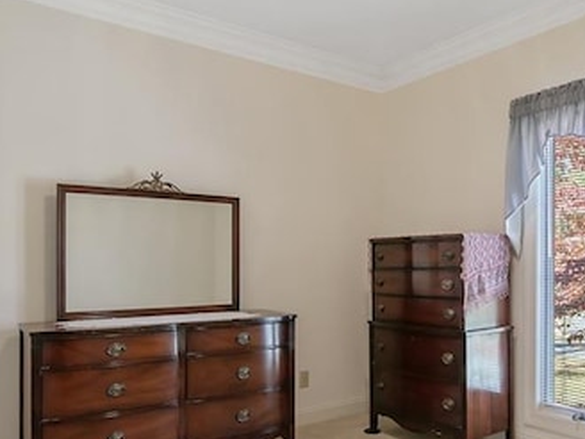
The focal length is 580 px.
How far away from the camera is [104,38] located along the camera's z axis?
3.52m

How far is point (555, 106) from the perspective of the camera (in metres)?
3.13

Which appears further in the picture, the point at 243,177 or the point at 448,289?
the point at 243,177

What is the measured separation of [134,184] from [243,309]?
1.00 metres

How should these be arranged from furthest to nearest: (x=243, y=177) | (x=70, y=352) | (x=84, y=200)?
(x=243, y=177) → (x=84, y=200) → (x=70, y=352)

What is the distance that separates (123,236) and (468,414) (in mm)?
2170

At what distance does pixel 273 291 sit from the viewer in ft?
13.0

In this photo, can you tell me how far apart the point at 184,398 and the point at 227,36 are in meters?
2.26

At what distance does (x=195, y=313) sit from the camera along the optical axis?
140 inches

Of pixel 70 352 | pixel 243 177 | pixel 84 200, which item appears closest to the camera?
pixel 70 352

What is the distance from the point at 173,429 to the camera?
2943 millimetres

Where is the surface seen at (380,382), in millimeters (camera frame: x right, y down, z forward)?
(584, 1076, 3687)

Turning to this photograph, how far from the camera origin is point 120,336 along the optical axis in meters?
2.85

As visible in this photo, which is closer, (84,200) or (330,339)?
(84,200)

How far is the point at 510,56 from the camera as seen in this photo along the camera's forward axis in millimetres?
3522

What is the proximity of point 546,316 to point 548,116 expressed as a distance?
1.15 metres

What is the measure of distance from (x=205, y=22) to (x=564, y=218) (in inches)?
96.6

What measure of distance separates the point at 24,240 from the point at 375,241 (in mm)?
1997

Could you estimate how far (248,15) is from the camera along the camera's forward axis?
368 cm

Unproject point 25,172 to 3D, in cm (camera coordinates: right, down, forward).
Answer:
(-136, -23, 325)

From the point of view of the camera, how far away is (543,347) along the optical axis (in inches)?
125

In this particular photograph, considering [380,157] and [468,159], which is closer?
[468,159]

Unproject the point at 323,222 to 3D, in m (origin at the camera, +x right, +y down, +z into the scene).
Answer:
(0.24, 0.03, 4.23)
